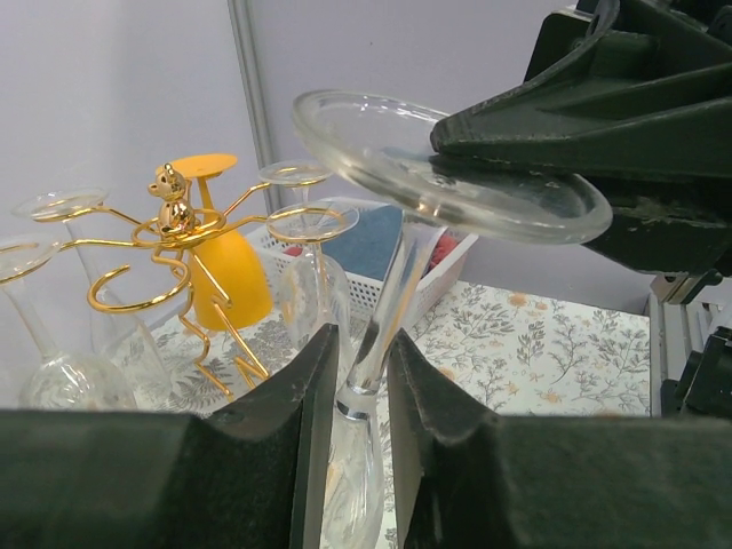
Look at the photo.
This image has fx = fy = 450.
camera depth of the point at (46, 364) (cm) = 29.6
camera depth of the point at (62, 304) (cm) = 62.4
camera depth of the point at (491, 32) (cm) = 64.3
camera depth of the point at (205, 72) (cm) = 75.8
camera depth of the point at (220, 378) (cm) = 61.3
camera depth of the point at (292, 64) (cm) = 81.1
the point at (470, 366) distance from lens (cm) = 59.7
